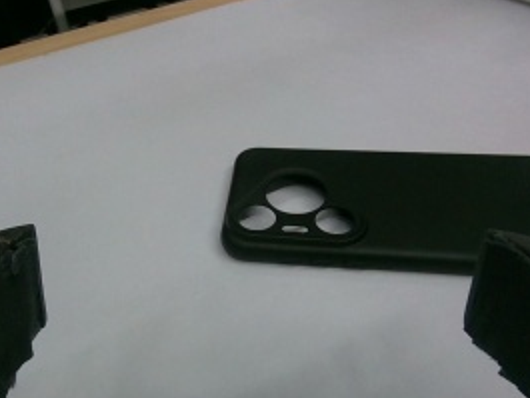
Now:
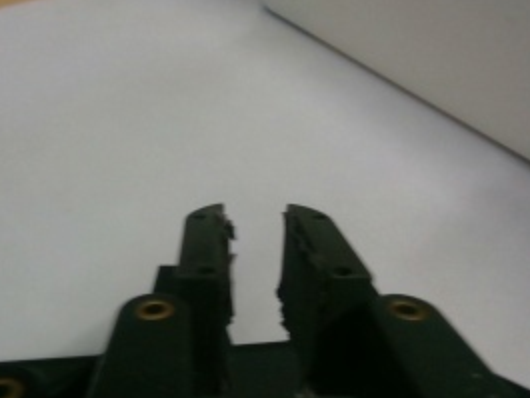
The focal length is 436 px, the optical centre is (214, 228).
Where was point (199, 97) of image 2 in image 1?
[411, 38]
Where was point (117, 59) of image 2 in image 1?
[343, 19]
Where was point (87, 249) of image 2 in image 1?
[339, 112]
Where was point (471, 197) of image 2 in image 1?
out of view
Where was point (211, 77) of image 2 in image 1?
[419, 26]
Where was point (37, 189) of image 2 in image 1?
[300, 84]
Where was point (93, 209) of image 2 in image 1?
[340, 94]
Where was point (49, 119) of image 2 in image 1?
[301, 51]
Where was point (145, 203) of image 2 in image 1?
[377, 92]
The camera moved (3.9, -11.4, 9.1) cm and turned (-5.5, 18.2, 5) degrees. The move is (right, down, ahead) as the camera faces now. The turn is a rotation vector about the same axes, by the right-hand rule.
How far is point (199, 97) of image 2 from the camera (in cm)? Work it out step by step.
Match in image 1: (411, 38)
Lens distortion: small
With the camera's turn undone = (411, 38) rotated by (5.5, -18.2, -5) degrees = (248, -7)
Disparity in y = -7 - 97 = -104 px
Pixels from centre = -7 - 228 = -235 px
Depth = (focal length * move down - pixels from centre * move ahead) / disparity = (436 * (-11.4) - (-235) * 9.1) / (-104) = (-4970.4 - (-2138.5)) / (-104) = -2831.9 / (-104) = 27.2 cm
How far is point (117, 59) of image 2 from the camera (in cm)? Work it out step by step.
Match in image 1: (343, 19)
Lens distortion: small
With the camera's turn undone = (343, 19) rotated by (5.5, -18.2, -5) degrees = (183, -31)
Disparity in y = -31 - 59 = -90 px
Pixels from centre = -31 - 228 = -259 px
Depth = (focal length * move down - pixels from centre * move ahead) / disparity = (436 * (-11.4) - (-259) * 9.1) / (-90) = (-4970.4 - (-2356.9)) / (-90) = -2613.5 / (-90) = 29.0 cm
